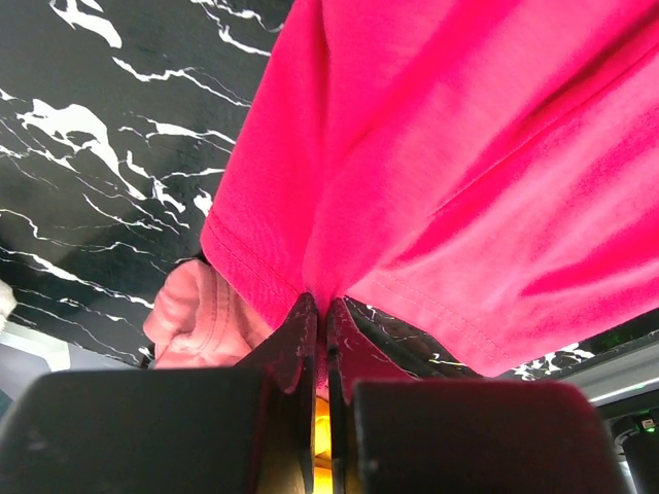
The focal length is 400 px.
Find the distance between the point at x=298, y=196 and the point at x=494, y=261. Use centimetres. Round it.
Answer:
My estimate is 9 centimetres.
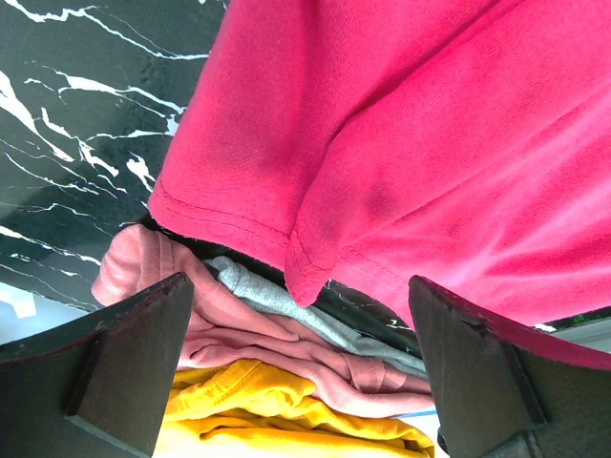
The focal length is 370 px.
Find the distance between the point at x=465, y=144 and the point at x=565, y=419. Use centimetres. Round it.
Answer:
My estimate is 6 centimetres.
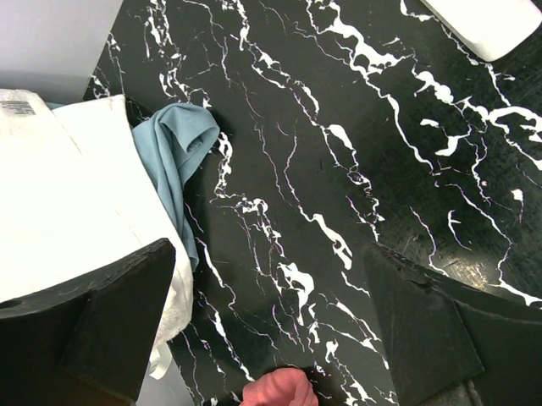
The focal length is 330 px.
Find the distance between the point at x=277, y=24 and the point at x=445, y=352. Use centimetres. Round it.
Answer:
My estimate is 28 centimetres.
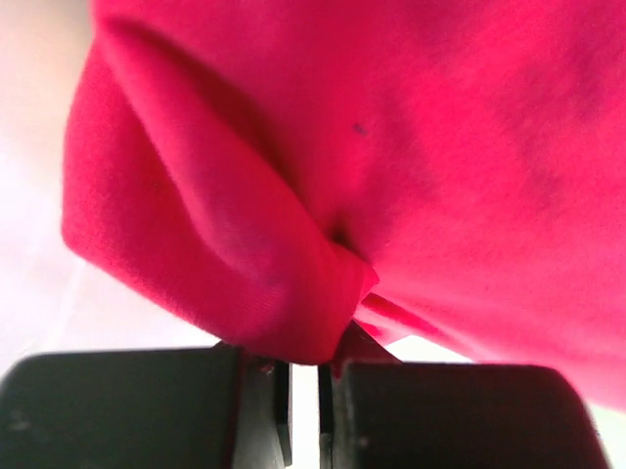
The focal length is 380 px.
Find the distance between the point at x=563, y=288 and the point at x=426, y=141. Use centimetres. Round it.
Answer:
My estimate is 7 centimetres.
